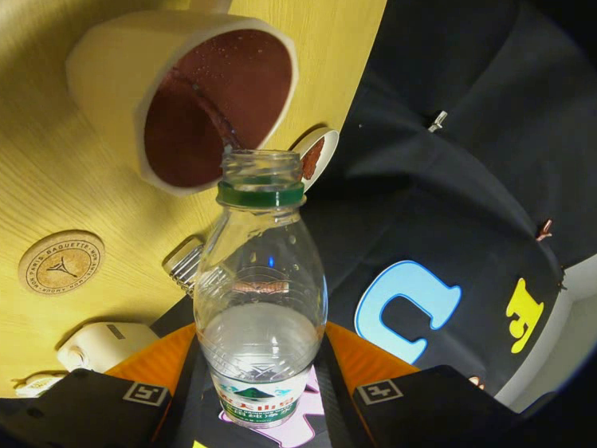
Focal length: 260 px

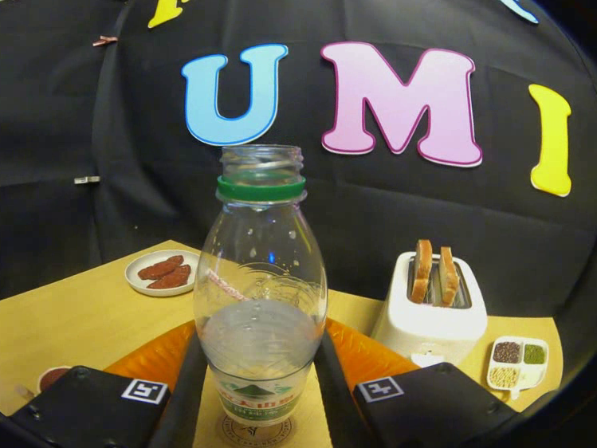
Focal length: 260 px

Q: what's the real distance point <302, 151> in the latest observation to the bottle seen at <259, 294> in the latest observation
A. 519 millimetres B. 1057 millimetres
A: A
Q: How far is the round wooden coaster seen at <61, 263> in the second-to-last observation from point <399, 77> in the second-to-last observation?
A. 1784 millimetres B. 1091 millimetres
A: B
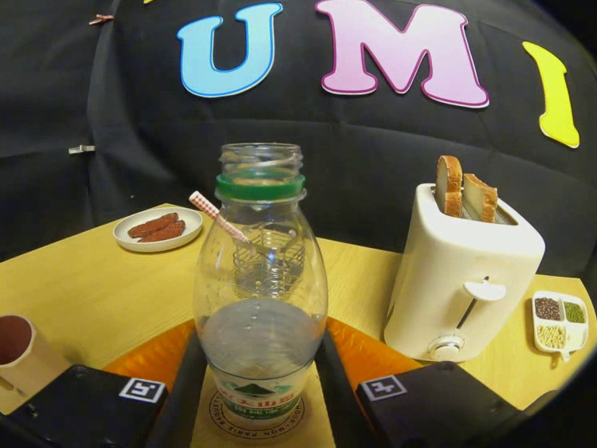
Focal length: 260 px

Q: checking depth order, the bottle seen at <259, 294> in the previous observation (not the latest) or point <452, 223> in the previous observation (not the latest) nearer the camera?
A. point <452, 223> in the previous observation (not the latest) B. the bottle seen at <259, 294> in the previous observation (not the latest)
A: B
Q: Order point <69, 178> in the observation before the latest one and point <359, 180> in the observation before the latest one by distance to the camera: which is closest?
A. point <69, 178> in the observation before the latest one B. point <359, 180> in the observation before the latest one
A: B
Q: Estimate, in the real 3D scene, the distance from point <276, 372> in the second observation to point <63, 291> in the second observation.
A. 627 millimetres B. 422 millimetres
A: A
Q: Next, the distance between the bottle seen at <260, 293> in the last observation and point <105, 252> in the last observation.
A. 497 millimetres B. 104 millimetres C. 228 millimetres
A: A
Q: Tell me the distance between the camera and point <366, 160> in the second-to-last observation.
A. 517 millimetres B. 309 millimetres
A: A
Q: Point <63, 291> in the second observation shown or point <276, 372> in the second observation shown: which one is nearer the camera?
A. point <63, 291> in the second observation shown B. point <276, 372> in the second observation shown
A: B
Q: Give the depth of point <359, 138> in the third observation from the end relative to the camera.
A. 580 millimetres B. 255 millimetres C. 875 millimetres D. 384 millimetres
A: C
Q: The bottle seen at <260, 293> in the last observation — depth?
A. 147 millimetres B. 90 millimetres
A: B
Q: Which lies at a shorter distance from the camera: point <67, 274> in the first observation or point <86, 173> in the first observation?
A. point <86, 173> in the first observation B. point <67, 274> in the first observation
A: A
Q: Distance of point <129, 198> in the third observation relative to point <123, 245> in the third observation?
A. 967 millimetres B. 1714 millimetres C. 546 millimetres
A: C
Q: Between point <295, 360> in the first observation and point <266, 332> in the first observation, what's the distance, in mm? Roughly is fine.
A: 23 millimetres
